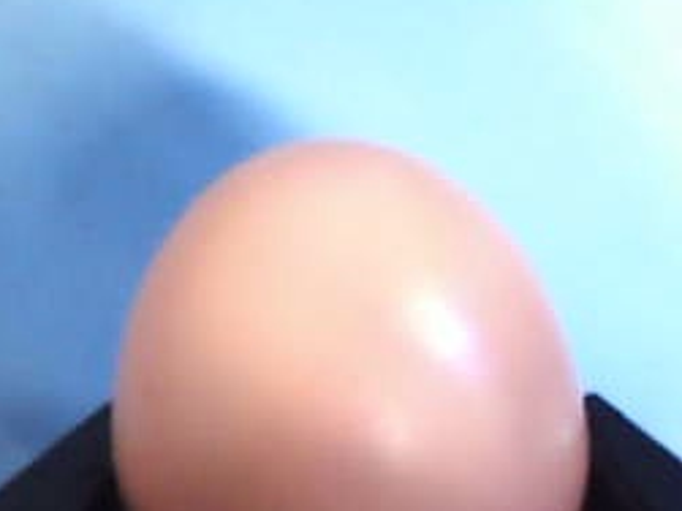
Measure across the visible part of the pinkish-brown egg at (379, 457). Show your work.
Physical span ≈ 3.8 cm
Edges: (118, 457), (585, 457)
Span in the image = 585 - 118 = 467 px
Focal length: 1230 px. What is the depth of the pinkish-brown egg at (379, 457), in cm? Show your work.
Distance from the camera = focal length · physical span / span in the image = 1230 · 3.8 / 467 = 10.0 cm
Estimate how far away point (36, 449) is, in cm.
18.0
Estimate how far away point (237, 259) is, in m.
0.099
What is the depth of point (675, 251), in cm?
20.5
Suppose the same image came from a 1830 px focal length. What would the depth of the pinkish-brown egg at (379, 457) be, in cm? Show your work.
Distance from the camera = focal length · physical span / span in the image = 1830 · 3.8 / 467 = 14.9 cm
